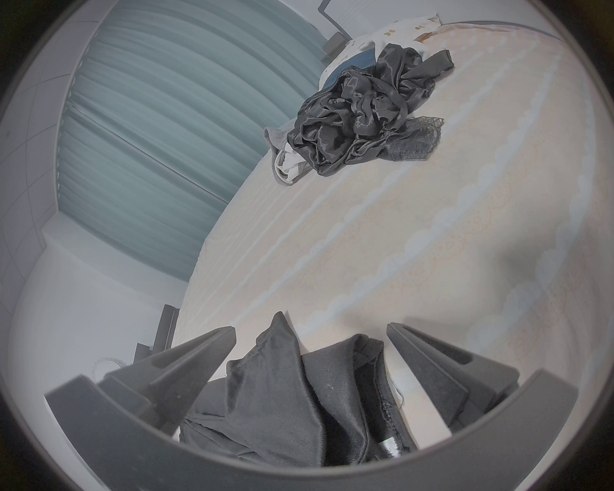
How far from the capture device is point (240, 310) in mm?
275

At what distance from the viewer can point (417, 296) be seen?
99 millimetres

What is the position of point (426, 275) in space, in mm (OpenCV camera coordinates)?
(84, 20, 100)

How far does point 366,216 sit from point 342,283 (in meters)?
0.072

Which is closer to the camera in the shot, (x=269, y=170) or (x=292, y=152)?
(x=292, y=152)

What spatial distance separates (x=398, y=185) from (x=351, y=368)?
166 mm

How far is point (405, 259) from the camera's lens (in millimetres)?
117

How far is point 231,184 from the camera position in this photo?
147.3cm

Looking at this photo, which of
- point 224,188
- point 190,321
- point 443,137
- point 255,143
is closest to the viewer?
point 443,137

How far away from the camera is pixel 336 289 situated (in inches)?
6.03

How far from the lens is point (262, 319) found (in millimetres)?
217

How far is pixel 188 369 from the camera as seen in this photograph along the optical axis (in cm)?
4.8

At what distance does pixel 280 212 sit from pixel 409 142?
254 mm

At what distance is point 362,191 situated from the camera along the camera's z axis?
18.5 cm

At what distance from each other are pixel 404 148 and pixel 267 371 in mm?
285

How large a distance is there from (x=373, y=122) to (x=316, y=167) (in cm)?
11.7

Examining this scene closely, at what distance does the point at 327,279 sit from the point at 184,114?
5.810 feet

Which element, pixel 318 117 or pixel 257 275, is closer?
pixel 318 117

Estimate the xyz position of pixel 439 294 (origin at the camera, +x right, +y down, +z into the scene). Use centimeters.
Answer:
(8.7, 3.2, 8.8)

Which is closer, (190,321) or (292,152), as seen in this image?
(292,152)

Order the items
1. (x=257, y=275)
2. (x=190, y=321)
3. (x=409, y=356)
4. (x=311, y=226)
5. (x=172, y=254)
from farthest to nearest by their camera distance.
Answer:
(x=172, y=254)
(x=190, y=321)
(x=257, y=275)
(x=311, y=226)
(x=409, y=356)

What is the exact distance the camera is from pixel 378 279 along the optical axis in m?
0.127

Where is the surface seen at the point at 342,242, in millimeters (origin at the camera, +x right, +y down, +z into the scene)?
(38, -4, 174)
